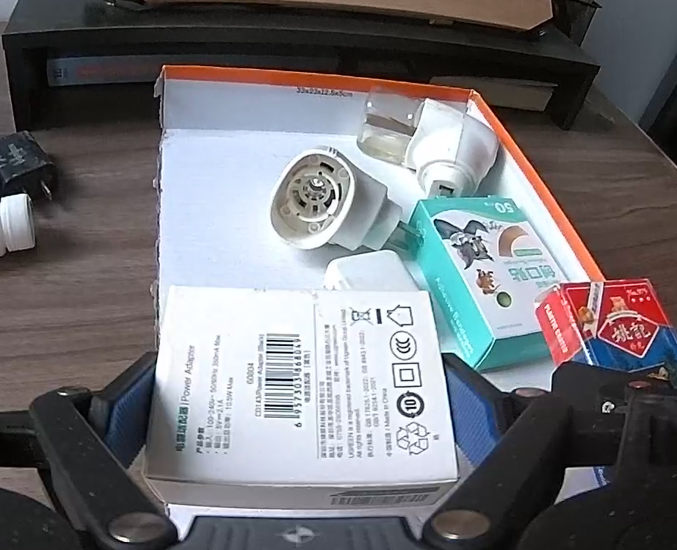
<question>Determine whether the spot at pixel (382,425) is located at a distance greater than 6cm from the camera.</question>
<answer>Yes.</answer>
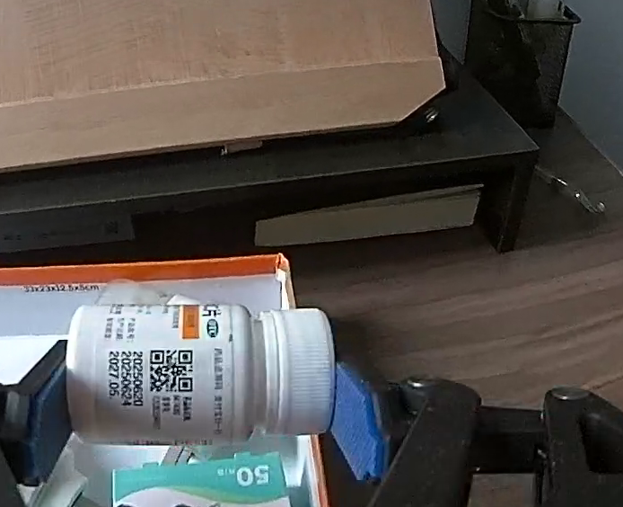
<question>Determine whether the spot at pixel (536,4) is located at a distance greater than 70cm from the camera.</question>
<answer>No.</answer>
